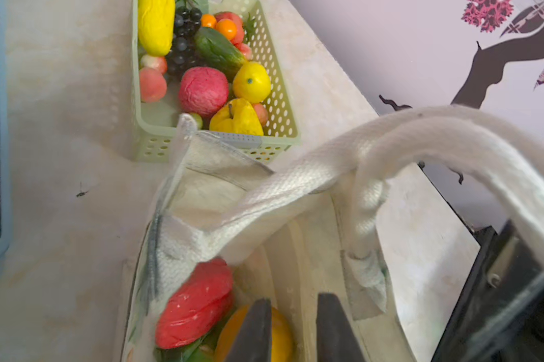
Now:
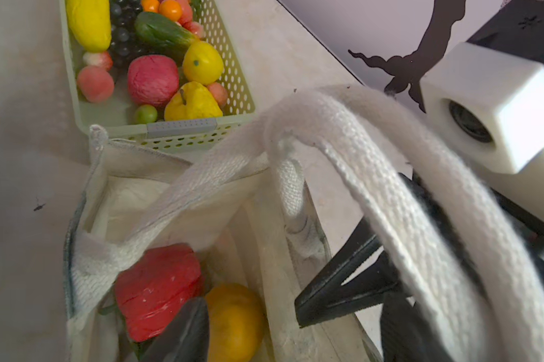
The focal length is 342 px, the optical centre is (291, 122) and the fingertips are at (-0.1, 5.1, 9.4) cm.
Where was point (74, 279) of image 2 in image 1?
[158, 260]
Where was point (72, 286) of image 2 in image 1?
[157, 266]
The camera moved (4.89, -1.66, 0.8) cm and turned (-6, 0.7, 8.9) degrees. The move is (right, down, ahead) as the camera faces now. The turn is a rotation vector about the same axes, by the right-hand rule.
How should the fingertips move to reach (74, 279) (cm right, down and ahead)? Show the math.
In image 1: (158, 260)
Lens distortion: small
Corrected for the turn = (158, 260) rotated by (6, -0.7, -8.9) degrees = (178, 239)
Disparity in x = 178 - 74 = 104 px
Pixels from centre = 178 - 291 = -113 px
Depth = (focal length · move right - pixels from centre · move ahead) / disparity = (342 · 4.89 - (-113) · 0.8) / 104 = (1672.38 - (-90.4)) / 104 = 1762.78 / 104 = 16.9 cm
Right of the camera ≈ -10.8 cm
Down from the camera ≈ 7.3 cm
Offset = (right, down, depth) - fingertips = (-10.8, 7.3, 16.9) - (-0.1, 5.1, 9.4) = (-10.7, 2.2, 7.5) cm
Between the fingers? no
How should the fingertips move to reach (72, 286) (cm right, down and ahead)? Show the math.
In image 1: (157, 266)
Lens distortion: small
Corrected for the turn = (157, 266) rotated by (6, -0.7, -8.9) degrees = (178, 244)
Disparity in x = 178 - 72 = 106 px
Pixels from centre = 178 - 291 = -113 px
Depth = (focal length · move right - pixels from centre · move ahead) / disparity = (342 · 4.89 - (-113) · 0.8) / 106 = (1672.38 - (-90.4)) / 106 = 1762.78 / 106 = 16.6 cm
Right of the camera ≈ -10.7 cm
Down from the camera ≈ 7.5 cm
Offset = (right, down, depth) - fingertips = (-10.7, 7.5, 16.6) - (-0.1, 5.1, 9.4) = (-10.6, 2.4, 7.2) cm
Between the fingers? no
